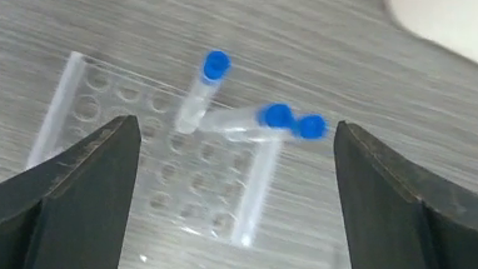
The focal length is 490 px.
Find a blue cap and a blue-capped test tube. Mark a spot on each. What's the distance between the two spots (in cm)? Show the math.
Blue cap: pixel (273, 115), depth ≈ 24.2 cm
Blue-capped test tube: pixel (214, 68), depth ≈ 24.1 cm
Gap across the image ≈ 3.7 cm
Depth gap = 24.2 - 24.1 = 0.1 cm
Distance = √(gap across the image² + depth gap²) = √(3.7² + 0.1²) = 3.7 cm
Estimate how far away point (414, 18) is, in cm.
34.2
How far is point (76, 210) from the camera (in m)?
0.096
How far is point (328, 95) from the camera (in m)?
0.343
